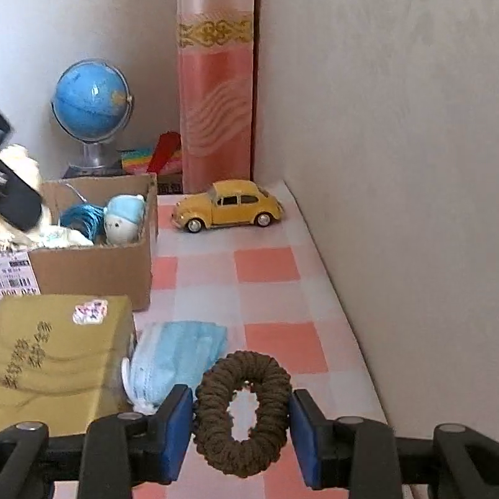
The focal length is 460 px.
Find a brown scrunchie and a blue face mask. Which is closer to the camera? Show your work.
Brown scrunchie: at (269, 382), depth ≈ 13.2 cm
Blue face mask: at (172, 354), depth ≈ 29.4 cm
Compare the depths: 13.2 < 29.4
Answer: brown scrunchie
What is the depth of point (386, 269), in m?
0.29
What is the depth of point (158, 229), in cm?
48.7
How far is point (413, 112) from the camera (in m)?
0.24
